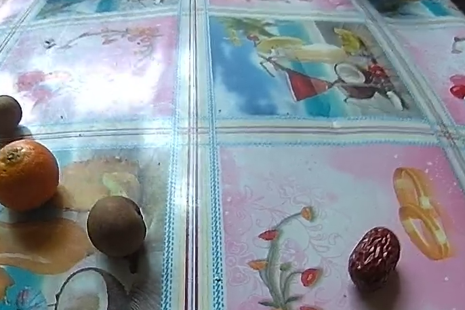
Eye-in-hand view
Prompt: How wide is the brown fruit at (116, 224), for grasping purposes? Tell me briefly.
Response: Edge to edge, the brown fruit at (116, 224) spans 2.4 centimetres.

